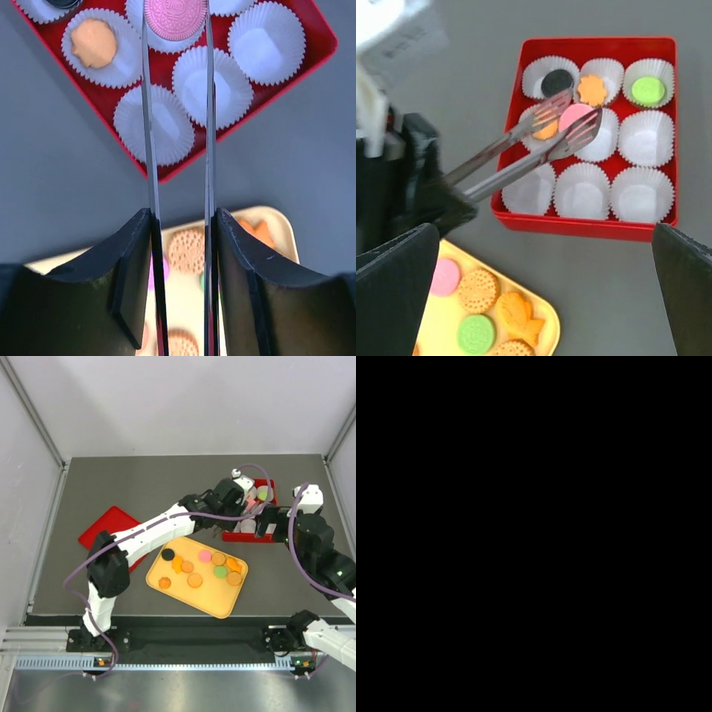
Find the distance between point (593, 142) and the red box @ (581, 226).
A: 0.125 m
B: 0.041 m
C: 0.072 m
A
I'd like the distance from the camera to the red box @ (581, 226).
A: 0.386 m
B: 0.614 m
A
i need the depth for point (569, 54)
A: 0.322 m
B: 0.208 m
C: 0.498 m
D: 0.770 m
C
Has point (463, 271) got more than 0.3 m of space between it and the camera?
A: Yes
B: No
A
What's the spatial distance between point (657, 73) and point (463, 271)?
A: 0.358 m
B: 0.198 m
A
